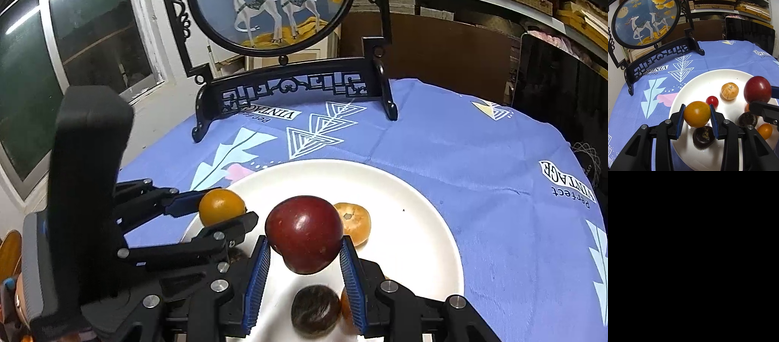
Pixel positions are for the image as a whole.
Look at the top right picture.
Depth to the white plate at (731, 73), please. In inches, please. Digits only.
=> 8.2
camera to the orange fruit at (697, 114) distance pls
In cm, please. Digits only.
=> 9.0
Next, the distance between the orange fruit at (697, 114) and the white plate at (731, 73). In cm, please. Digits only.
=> 17.0
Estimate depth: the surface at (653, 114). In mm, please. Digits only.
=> 192
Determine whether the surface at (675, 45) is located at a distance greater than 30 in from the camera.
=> No.
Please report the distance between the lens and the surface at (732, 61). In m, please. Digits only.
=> 0.298
